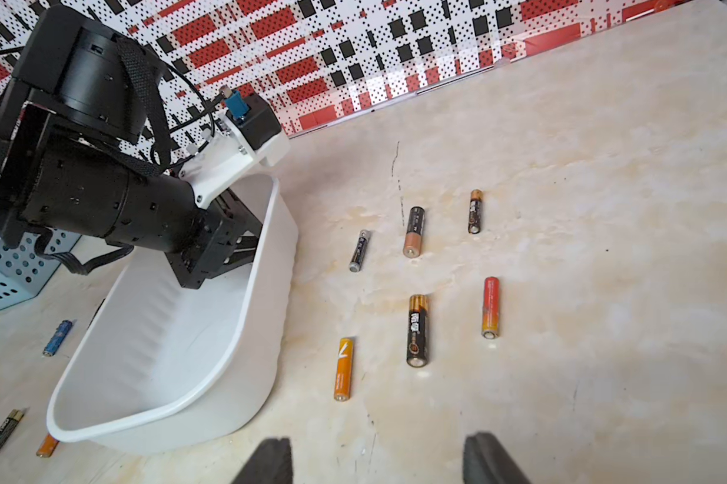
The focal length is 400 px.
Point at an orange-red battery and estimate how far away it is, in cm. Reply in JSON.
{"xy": [492, 290], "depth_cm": 27.7}
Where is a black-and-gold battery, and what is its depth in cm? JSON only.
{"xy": [417, 304], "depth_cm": 29.1}
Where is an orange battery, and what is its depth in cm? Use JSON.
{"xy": [342, 383], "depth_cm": 27.2}
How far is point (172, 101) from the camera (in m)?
0.67
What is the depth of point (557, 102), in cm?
41.3
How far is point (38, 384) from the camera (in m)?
0.42
